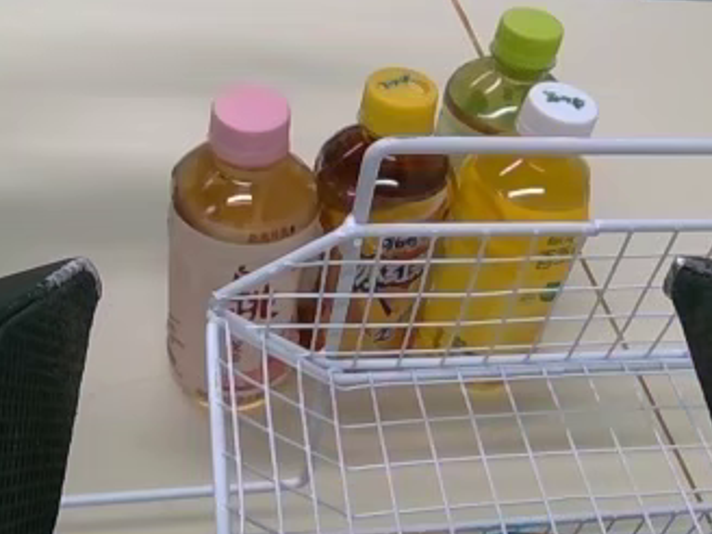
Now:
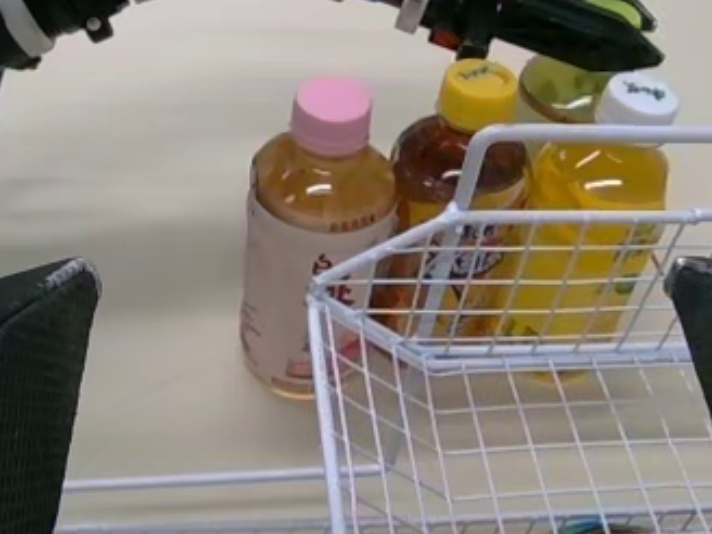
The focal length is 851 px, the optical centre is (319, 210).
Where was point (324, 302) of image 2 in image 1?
[224, 318]
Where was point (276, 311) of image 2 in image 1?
[195, 324]
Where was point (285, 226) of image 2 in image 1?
[204, 238]
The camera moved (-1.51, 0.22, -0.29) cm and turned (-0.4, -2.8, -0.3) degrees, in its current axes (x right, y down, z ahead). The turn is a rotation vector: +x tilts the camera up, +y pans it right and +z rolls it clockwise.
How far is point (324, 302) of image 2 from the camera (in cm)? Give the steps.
Same point in image 1: (224, 318)
Lens distortion: small
Without the rotation = (224, 318) rotated by (0.4, 2.8, 0.3) degrees = (265, 311)
Parallax in x = 265 - 324 = -59 px
Pixels from centre = 265 - 319 = -54 px
Depth = (focal length * move right - pixels from centre * move ahead) / parallax = (851 * (-1.51) - (-54) * (-0.29)) / (-59) = (-1285.01 - 15.66) / (-59) = -1300.67 / (-59) = 22.0 cm
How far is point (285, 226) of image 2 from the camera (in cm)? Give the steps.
Same point in image 1: (204, 238)
Lens distortion: small
Without the rotation = (204, 238) rotated by (0.4, 2.8, 0.3) degrees = (246, 231)
Parallax in x = 246 - 285 = -39 px
Pixels from centre = 246 - 319 = -73 px
Depth = (focal length * move right - pixels from centre * move ahead) / parallax = (851 * (-1.51) - (-73) * (-0.29)) / (-39) = (-1285.01 - 21.17) / (-39) = -1306.18 / (-39) = 33.5 cm
